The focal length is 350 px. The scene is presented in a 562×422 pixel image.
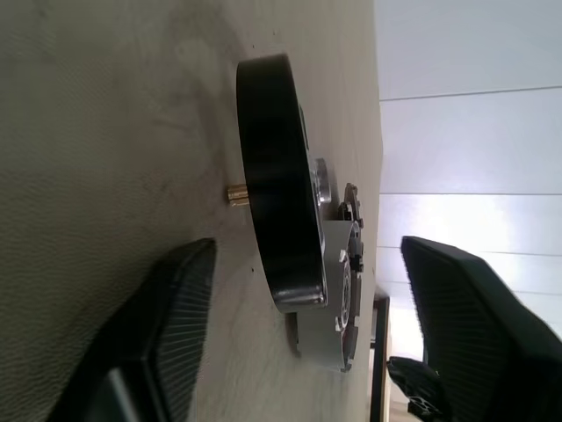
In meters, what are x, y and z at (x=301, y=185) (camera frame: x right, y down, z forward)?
(0.006, -0.007, 0.094)

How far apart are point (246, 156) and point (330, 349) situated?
0.140 m

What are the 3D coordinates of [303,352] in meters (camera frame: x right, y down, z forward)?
(0.013, 0.083, 0.202)

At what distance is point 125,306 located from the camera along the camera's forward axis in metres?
0.071

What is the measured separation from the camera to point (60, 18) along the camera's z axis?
6.5 cm

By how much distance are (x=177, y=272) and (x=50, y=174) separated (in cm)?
3.2

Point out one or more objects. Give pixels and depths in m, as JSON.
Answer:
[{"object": "rotor", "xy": [279, 180], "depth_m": 0.093}]

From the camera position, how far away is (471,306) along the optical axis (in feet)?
0.224

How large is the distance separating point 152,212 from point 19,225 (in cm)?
3.1

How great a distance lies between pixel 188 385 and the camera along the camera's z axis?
0.248 ft

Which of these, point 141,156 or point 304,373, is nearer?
point 141,156

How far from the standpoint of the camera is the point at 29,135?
0.201ft

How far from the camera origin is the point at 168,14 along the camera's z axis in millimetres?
94

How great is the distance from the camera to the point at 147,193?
0.087 meters

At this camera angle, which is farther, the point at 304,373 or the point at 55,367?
the point at 304,373

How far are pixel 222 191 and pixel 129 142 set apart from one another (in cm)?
4.4

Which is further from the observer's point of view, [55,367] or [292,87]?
[292,87]

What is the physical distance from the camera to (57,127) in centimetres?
6.6
